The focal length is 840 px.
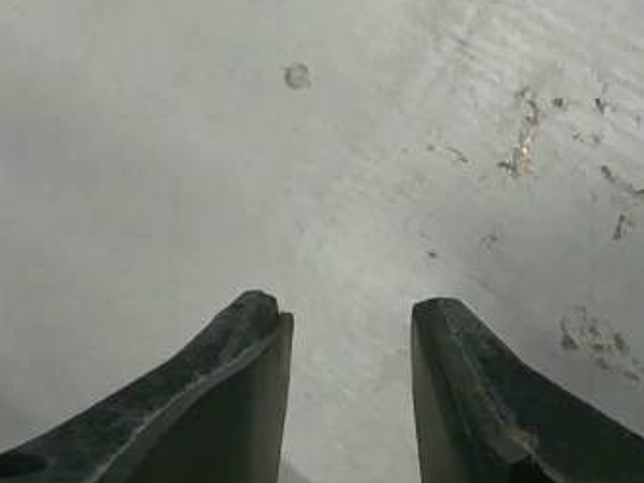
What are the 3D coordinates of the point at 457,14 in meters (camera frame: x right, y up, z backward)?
(0.034, 0.056, -0.204)

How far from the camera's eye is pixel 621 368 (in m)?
0.194

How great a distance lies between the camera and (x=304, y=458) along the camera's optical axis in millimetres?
223

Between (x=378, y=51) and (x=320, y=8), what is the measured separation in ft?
0.065

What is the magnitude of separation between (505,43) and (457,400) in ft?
0.422

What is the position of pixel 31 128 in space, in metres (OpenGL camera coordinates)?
(-0.085, 0.033, -0.250)

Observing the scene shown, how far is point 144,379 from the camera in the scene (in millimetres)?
102

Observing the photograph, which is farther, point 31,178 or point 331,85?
point 31,178

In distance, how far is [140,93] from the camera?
236 mm

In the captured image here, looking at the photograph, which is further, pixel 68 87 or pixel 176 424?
pixel 68 87

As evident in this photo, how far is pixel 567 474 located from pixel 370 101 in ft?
0.506

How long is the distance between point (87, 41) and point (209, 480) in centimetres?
18.6

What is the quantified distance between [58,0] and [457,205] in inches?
5.18

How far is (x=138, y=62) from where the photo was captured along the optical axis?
23.6 cm

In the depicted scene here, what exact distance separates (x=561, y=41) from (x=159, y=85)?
0.109 metres

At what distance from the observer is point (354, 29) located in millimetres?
213

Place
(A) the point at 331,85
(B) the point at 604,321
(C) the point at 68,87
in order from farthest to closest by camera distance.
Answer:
(C) the point at 68,87, (A) the point at 331,85, (B) the point at 604,321

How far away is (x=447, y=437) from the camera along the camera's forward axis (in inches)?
3.85

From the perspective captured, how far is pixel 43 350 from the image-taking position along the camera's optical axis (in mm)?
252

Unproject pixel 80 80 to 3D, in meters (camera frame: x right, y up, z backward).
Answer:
(-0.069, 0.047, -0.243)

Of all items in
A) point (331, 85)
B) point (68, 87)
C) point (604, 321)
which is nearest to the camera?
point (604, 321)

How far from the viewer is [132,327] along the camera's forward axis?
240 mm
